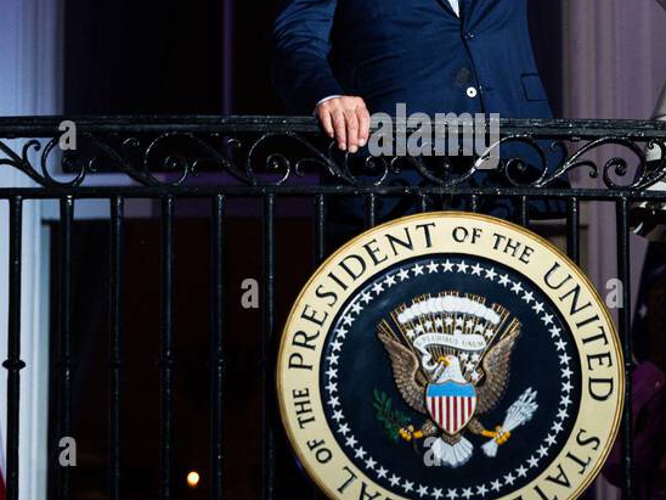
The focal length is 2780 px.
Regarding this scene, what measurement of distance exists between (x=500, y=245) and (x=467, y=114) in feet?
1.25

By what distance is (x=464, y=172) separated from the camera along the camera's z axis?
22.1 feet

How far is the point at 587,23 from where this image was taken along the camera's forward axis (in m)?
10.6

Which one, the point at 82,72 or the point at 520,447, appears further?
the point at 82,72

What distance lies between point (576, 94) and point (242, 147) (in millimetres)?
1360

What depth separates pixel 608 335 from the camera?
6.59m

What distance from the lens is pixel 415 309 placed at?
659 centimetres

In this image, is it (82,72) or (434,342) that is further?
(82,72)

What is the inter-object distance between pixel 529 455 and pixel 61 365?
1.13m

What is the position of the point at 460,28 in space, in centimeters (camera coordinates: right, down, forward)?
(32, -56, 696)

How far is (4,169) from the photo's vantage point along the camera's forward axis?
33.2 feet

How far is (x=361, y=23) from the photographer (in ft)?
22.9

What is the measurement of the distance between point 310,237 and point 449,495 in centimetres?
431

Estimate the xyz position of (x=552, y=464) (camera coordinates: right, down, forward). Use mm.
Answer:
(517, 504, 6548)

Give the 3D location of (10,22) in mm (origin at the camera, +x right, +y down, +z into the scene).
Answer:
(-1220, -860, 10544)

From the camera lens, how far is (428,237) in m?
6.60

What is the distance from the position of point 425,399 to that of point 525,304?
33cm

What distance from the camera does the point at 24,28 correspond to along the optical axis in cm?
1058

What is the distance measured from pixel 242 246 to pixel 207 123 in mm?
3956

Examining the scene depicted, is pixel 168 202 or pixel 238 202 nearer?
pixel 168 202

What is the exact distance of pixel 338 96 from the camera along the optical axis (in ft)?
21.9
